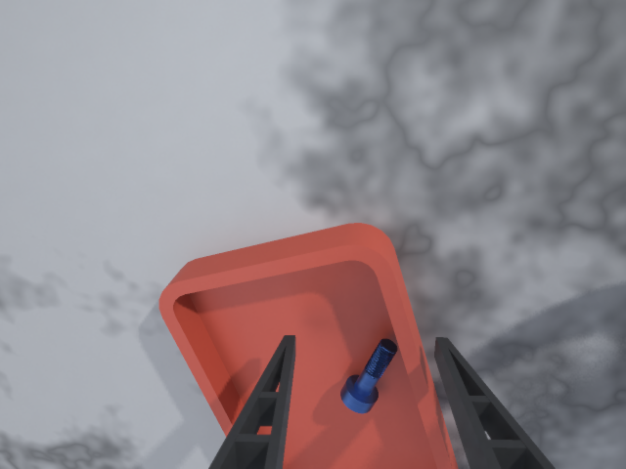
distance from the tray at 326,345 to the bolt at 363,386? In mm, please.
Answer: Approx. 17 mm.
In this picture, how far from the camera is the bolt at 363,386? In mm, please.
Answer: Approx. 149 mm.
Checking: how far is the tray at 326,345 from my camera right now? In mm, please.
Answer: Approx. 155 mm.
What's the as-the-crow-flies distance from the spot at 492,53 to the spot at 572,380? In mm, please.
Answer: Approx. 103 mm.
Estimate the distance that separates the spot at 312,234 and the spot at 174,229. In mm, please.
Answer: Approx. 44 mm.
Which sits closer to the camera, the spot at 492,53 or the spot at 93,261, in this frame?
Answer: The spot at 492,53.
How far off is the spot at 174,229 from whoever took this picture? In mm, please.
Answer: Approx. 149 mm.
